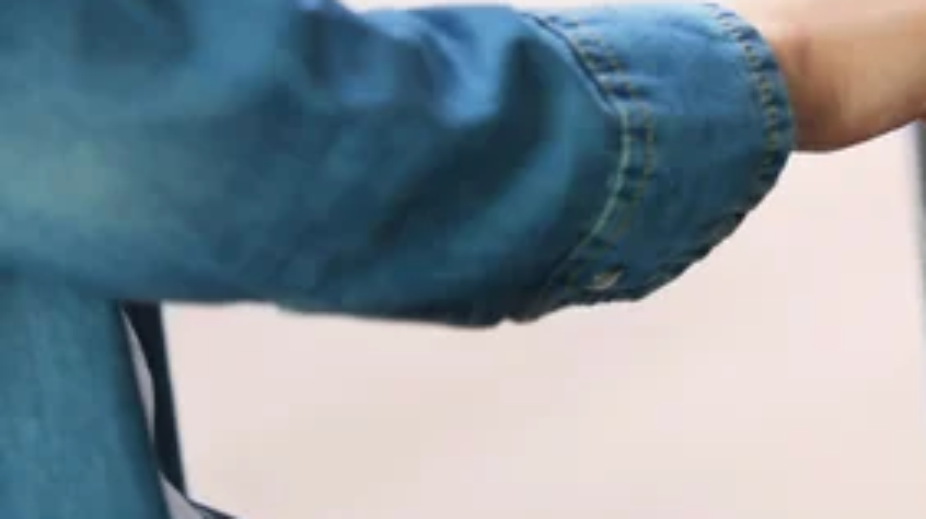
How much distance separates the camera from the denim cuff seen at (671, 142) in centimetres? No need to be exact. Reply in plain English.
Depth: 95 cm.
